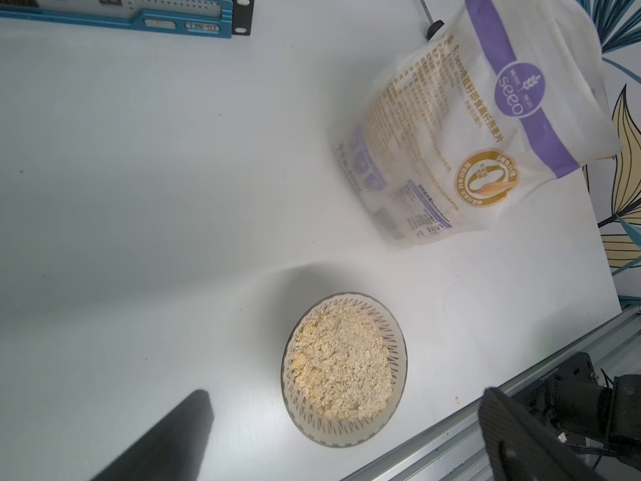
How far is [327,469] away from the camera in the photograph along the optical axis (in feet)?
0.877

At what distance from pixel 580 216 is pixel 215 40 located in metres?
0.632

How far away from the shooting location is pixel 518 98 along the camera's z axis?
0.165m

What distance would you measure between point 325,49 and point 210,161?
0.197m

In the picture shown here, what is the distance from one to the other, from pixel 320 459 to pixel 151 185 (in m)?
0.285

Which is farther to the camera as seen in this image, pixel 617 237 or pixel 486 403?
pixel 617 237

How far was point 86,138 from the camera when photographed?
0.252 m

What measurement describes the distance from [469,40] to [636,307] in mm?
651

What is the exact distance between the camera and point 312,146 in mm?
319

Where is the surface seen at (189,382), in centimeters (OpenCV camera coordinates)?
(-10.9, 11.2, 24.5)

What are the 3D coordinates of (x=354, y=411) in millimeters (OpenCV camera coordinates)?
(30, 140, 242)

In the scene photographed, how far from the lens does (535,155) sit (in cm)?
17.4

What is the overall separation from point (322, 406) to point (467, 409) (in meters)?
0.207

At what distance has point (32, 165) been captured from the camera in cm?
23.7

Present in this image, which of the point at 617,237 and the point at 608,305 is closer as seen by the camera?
the point at 608,305

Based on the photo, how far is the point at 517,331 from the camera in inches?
14.80

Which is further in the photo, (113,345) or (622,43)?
(622,43)

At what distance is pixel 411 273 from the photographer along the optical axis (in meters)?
0.333

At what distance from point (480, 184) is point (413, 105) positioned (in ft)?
0.259

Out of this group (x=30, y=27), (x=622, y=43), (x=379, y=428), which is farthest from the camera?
(x=622, y=43)

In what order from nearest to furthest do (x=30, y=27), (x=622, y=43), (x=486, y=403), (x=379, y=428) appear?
(x=486, y=403), (x=379, y=428), (x=30, y=27), (x=622, y=43)

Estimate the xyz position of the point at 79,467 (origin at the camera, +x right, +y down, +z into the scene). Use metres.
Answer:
(-0.172, 0.153, 0.216)

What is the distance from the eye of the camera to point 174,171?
26.9 centimetres
